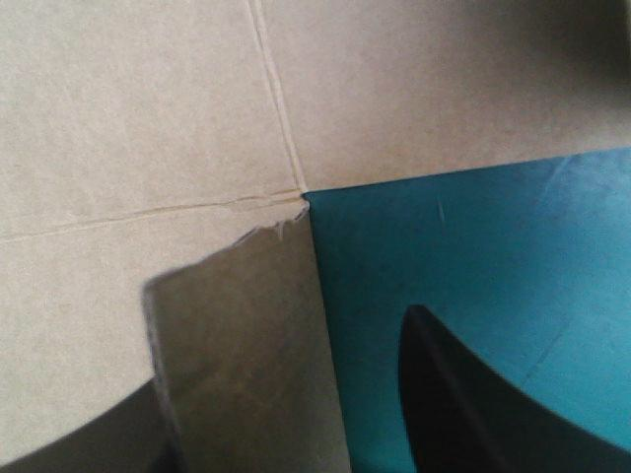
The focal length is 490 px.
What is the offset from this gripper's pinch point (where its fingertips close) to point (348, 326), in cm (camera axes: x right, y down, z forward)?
(1.0, 0.4, 3.5)

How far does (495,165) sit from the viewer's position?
0.131 metres

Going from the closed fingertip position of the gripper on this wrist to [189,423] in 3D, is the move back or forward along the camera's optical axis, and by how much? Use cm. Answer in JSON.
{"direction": "back", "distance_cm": 4.8}

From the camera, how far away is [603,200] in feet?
0.410

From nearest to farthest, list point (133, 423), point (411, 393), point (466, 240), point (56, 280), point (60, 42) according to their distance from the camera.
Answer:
1. point (133, 423)
2. point (411, 393)
3. point (466, 240)
4. point (60, 42)
5. point (56, 280)

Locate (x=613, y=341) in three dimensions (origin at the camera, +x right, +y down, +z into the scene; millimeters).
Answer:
(81, 35, 133)

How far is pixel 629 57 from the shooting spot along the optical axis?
0.379 feet

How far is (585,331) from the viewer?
135mm

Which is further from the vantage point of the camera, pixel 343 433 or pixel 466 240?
pixel 343 433

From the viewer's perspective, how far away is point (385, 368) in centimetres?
15.7

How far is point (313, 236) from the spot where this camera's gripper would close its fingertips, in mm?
39

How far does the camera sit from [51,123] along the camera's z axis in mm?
170

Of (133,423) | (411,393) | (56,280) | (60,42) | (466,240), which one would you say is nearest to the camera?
(133,423)

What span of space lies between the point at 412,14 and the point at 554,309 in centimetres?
8.9

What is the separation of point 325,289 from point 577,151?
0.266ft

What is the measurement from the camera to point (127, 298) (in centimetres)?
18.0

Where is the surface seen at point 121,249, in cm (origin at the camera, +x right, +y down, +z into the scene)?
(-6.9, 1.3, 17.5)

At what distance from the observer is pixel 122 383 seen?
7.54 inches

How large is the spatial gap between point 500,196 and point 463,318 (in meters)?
0.038

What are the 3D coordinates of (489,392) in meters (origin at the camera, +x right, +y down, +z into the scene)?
(0.029, 0.030, 0.081)

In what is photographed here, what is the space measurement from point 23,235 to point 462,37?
17.0 centimetres

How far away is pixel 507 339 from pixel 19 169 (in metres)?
0.176

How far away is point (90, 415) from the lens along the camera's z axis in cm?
20.1

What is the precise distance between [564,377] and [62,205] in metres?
0.174

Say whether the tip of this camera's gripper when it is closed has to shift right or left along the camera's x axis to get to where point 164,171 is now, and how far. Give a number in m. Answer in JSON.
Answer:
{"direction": "left", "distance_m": 0.051}

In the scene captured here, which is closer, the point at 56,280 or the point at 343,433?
the point at 343,433

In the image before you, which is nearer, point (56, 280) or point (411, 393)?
point (411, 393)
